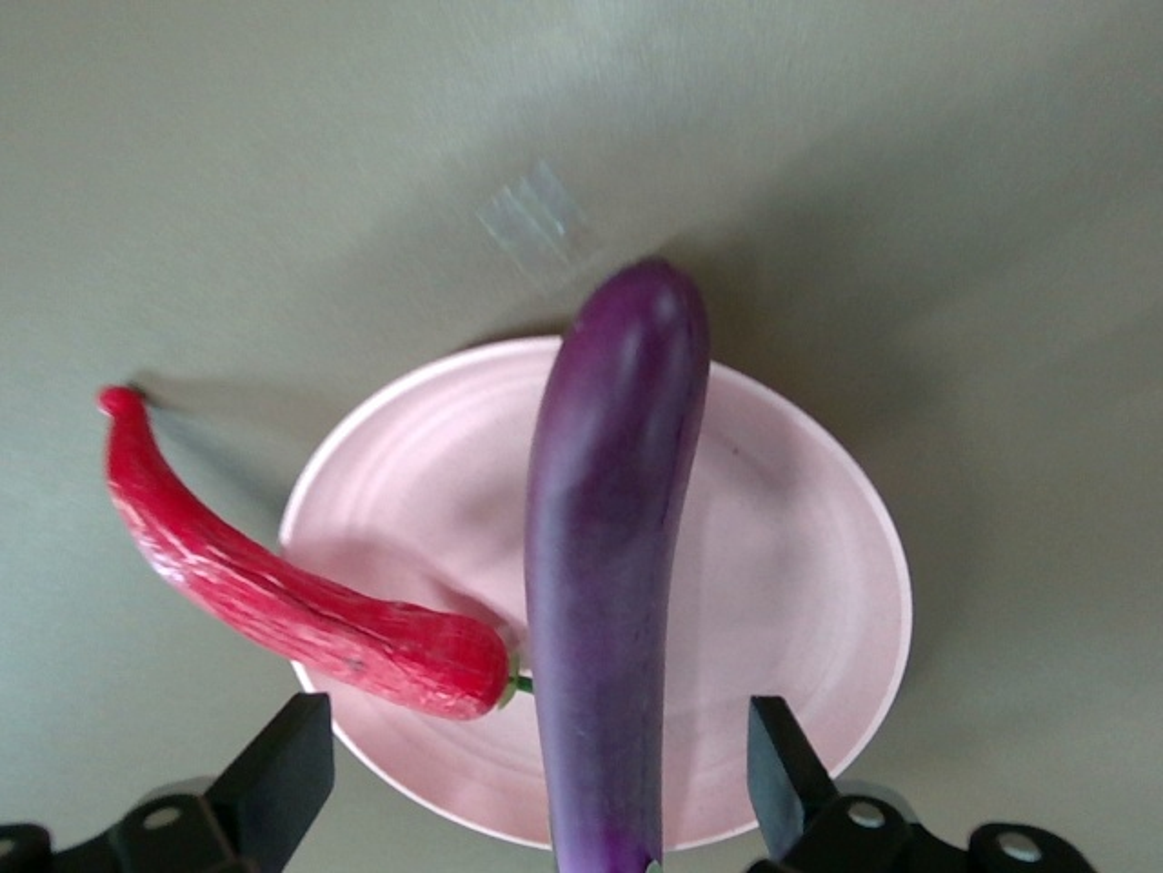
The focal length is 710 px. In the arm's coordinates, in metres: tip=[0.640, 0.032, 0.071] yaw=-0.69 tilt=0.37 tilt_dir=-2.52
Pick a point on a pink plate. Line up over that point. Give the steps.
Pink plate: pixel (789, 590)
Spot straight below the gripper: (553, 655)
Error right in the image ≈ 0.070 m
Error up in the image ≈ -0.021 m (measured in the arm's xy plane; from this camera angle, the point appears above the landing spot)
Image right, in the arm's axes = (cos(yaw), sin(yaw)) = (cos(-0.69), sin(-0.69)) = (0.771, -0.637)
Image up, in the arm's axes = (-sin(yaw), cos(yaw)) = (0.637, 0.771)
Move = error right × image right + error up × image up = 0.070 × (0.771, -0.637) + (-0.021) × (0.637, 0.771) = (0.041, -0.061) m
Target = tip + move = (0.640, 0.032) + (0.041, -0.061) = (0.681, -0.029) m
Distance to move = √(0.041² + (-0.061)²) = 0.073 m
Lined up already (within 0.02 m)? 0.073 ≥ 0.02, so no
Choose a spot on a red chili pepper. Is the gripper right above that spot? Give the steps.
Red chili pepper: pixel (429, 662)
Spot straight below the gripper: (553, 655)
Error right in the image ≈ -0.046 m
Error up in the image ≈ -0.031 m
Image right, in the arm's axes = (cos(yaw), sin(yaw)) = (cos(-0.69), sin(-0.69)) = (0.771, -0.637)
Image up, in the arm's axes = (-sin(yaw), cos(yaw)) = (0.637, 0.771)
Move = error right × image right + error up × image up = -0.046 × (0.771, -0.637) + (-0.031) × (0.637, 0.771) = (-0.055, 0.005) m
Target = tip + move = (0.640, 0.032) + (-0.055, 0.005) = (0.585, 0.037) m
Distance to move = √((-0.055)² + 0.005²) = 0.055 m
Lined up (within 0.02 m)? 0.055 ≥ 0.02, so no
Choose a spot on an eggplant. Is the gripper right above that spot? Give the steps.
Eggplant: pixel (620, 417)
Spot straight below the gripper: (553, 655)
Error right in the image ≈ 0.016 m
Error up in the image ≈ 0.067 m
Image right, in the arm's axes = (cos(yaw), sin(yaw)) = (cos(-0.69), sin(-0.69)) = (0.771, -0.637)
Image up, in the arm's axes = (-sin(yaw), cos(yaw)) = (0.637, 0.771)
Move = error right × image right + error up × image up = 0.016 × (0.771, -0.637) + 0.067 × (0.637, 0.771) = (0.055, 0.041) m
Target = tip + move = (0.640, 0.032) + (0.055, 0.041) = (0.695, 0.073) m
Distance to move = √(0.055² + 0.041²) = 0.069 m
Lined up (within 0.02 m)? 0.069 ≥ 0.02, so no
